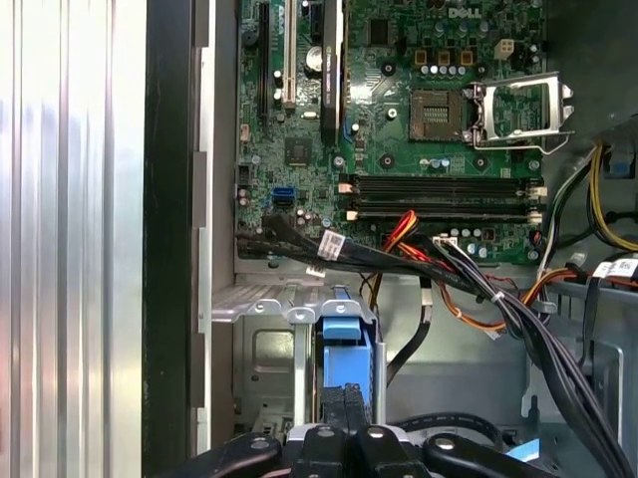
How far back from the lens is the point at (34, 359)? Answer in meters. ~0.335 meters
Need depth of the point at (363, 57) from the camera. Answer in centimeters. ~31.6 centimeters
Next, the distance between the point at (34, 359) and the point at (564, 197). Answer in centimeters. ~45.8 centimeters
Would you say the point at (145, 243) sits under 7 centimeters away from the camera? No
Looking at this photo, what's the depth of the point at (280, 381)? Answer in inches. ~13.0 inches
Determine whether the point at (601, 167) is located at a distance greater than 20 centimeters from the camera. Yes
